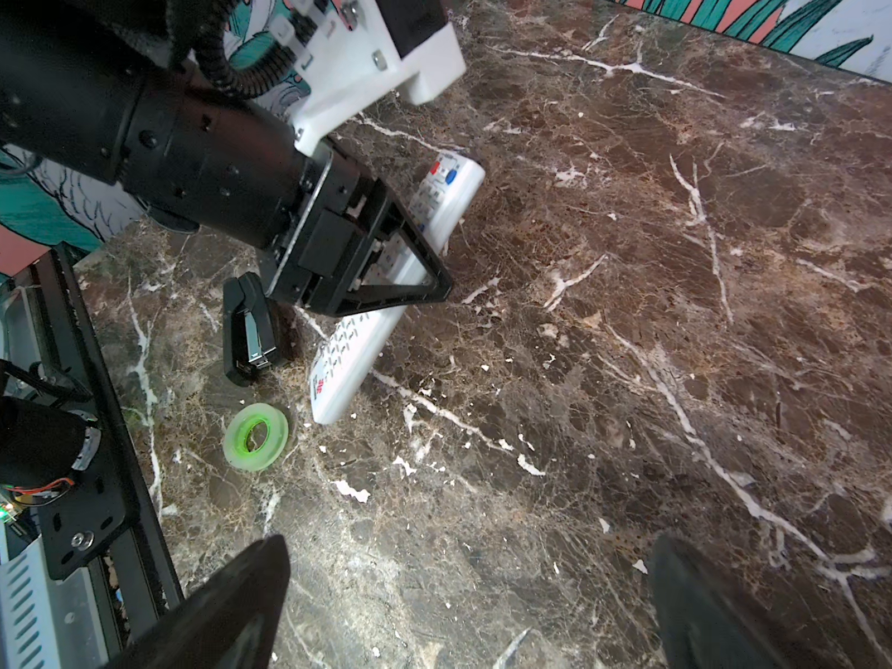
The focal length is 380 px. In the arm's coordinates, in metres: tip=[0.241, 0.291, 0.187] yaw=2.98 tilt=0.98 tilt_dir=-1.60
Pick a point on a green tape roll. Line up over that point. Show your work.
Green tape roll: pixel (252, 461)
Spot straight below the gripper: (514, 565)
Gap right in the image ≈ -0.203 m
Gap up in the image ≈ 0.068 m
Image right, in the arm's axes = (cos(yaw), sin(yaw)) = (cos(2.98), sin(2.98)) = (-0.987, 0.161)
Image up, in the arm's axes = (-sin(yaw), cos(yaw)) = (-0.161, -0.987)
Move = gap right × image right + gap up × image up = -0.203 × (-0.987, 0.161) + 0.068 × (-0.161, -0.987) = (0.189, -0.100) m
Target = tip + move = (0.241, 0.291) + (0.189, -0.100) = (0.430, 0.191) m
Length of the move = √(0.189² + (-0.100)²) = 0.214 m
Lined up to begin with (within 0.02 m)? 0.214 ≥ 0.02, so no
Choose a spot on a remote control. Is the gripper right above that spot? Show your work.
Remote control: pixel (345, 358)
Spot straight below the gripper: (514, 565)
Gap right in the image ≈ -0.096 m
Gap up in the image ≈ 0.109 m
Image right, in the arm's axes = (cos(yaw), sin(yaw)) = (cos(2.98), sin(2.98)) = (-0.987, 0.161)
Image up, in the arm's axes = (-sin(yaw), cos(yaw)) = (-0.161, -0.987)
Move = gap right × image right + gap up × image up = -0.096 × (-0.987, 0.161) + 0.109 × (-0.161, -0.987) = (0.077, -0.123) m
Target = tip + move = (0.241, 0.291) + (0.077, -0.123) = (0.318, 0.168) m
Length of the move = √(0.077² + (-0.123)²) = 0.145 m
Lined up (within 0.02 m)? 0.145 ≥ 0.02, so no
